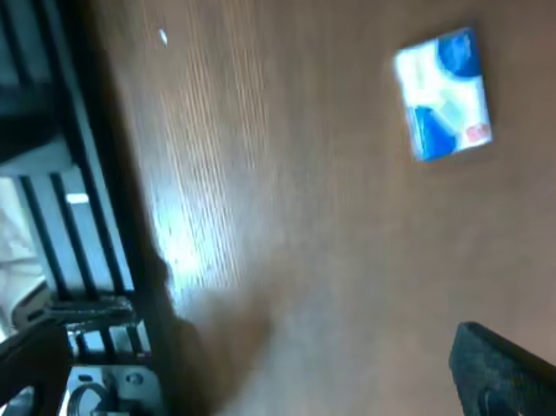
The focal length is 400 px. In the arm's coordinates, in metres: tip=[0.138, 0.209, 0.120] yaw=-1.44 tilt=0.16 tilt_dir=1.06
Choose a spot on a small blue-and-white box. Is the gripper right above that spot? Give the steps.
Small blue-and-white box: at (437, 65)
Going straight down, the gripper lands at: (296, 176)
Error right in the image ≈ 0.062 m
Error up in the image ≈ 0.059 m
Image right, in the arm's axes = (cos(yaw), sin(yaw)) = (cos(-1.44), sin(-1.44)) = (0.130, -0.991)
Image up, in the arm's axes = (-sin(yaw), cos(yaw)) = (0.991, 0.130)
Move = error right * image right + error up * image up = 0.062 * (0.130, -0.991) + 0.059 * (0.991, 0.130) = (0.067, -0.054) m
Goal = tip + move = (0.138, 0.209) + (0.067, -0.054) = (0.205, 0.155) m
Length of the move = sqrt(0.067^2 + (-0.054)^2) = 0.086 m
Lined up (within 0.02 m)? 0.086 >= 0.02, so no
